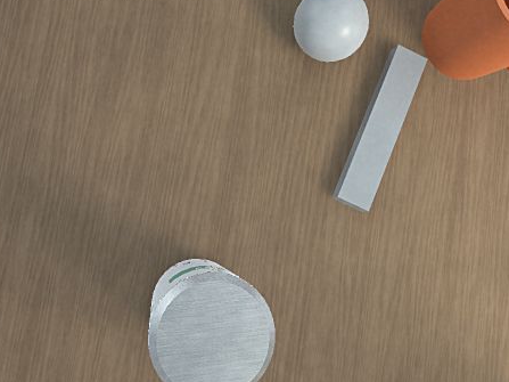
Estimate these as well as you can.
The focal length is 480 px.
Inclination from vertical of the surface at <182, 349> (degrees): 90 deg
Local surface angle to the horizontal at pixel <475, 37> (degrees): 89 deg
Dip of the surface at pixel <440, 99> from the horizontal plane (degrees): 0 deg
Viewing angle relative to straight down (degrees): 12 deg
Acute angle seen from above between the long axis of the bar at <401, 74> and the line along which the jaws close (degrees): 68 deg
